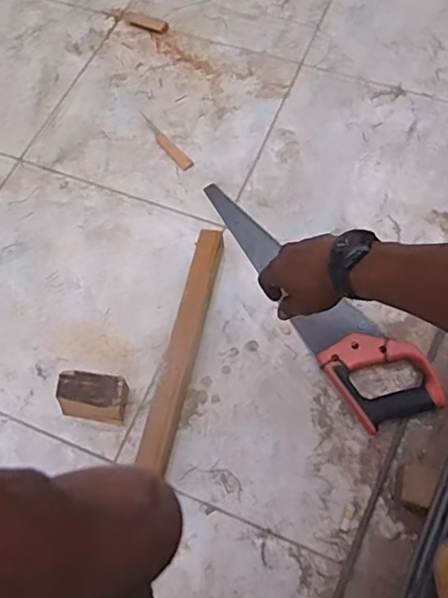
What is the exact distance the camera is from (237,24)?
108.2cm

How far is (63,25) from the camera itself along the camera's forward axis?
1092 mm

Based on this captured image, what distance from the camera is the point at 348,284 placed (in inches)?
19.34

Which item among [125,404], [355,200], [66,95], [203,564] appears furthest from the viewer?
[66,95]

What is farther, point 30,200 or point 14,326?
point 30,200

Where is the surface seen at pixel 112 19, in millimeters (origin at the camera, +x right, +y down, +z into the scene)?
(-225, -565, 1093)

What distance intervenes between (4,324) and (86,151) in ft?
1.092

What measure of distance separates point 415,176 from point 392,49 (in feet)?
0.982

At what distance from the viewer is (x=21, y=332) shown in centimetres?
84.2

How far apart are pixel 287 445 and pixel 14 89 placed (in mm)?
803

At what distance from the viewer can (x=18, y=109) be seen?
1.009m

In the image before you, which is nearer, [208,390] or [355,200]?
[208,390]

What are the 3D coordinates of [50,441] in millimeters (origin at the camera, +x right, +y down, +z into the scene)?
(-234, 191, 775)

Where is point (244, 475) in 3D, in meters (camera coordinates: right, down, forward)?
(0.027, 0.229, 0.750)

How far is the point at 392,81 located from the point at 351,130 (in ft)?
0.455

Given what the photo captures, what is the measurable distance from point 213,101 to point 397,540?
756mm

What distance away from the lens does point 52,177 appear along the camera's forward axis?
950 millimetres

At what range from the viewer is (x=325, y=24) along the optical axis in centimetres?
106.4

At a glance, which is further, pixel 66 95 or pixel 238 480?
pixel 66 95

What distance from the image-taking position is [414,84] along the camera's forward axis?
3.257ft

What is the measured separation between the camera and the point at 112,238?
35.60 inches

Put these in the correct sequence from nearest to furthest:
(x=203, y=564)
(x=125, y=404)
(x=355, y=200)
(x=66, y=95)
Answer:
(x=203, y=564) → (x=125, y=404) → (x=355, y=200) → (x=66, y=95)

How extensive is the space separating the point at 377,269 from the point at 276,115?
0.612 meters
